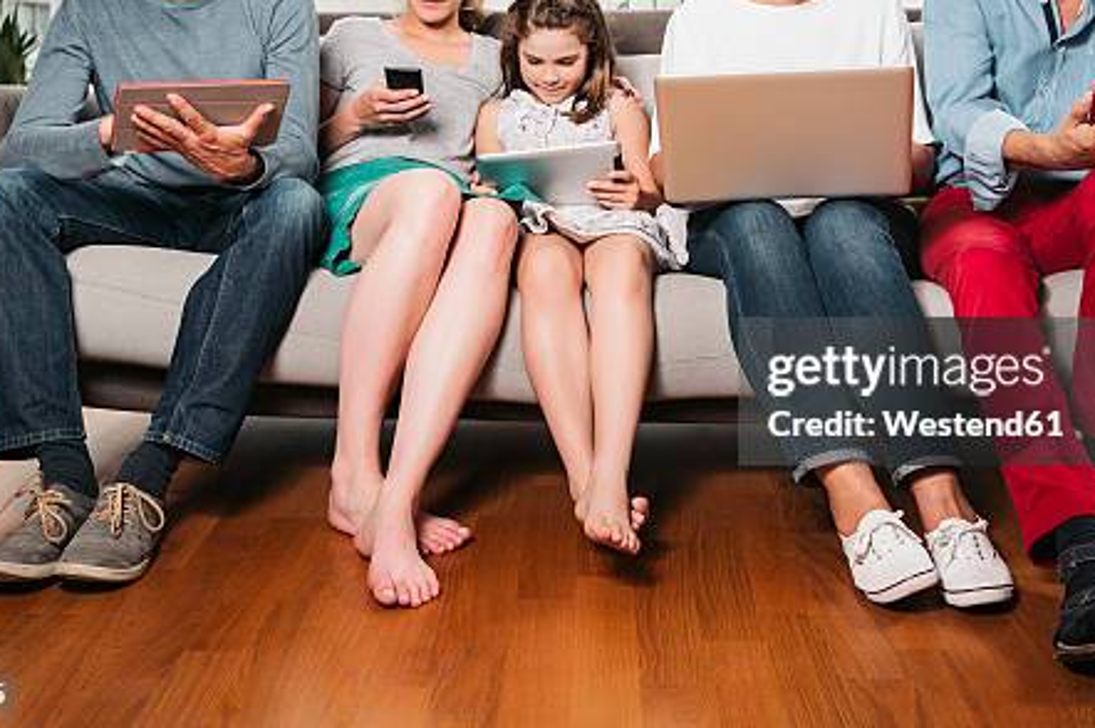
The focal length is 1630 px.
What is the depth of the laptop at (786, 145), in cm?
223.6
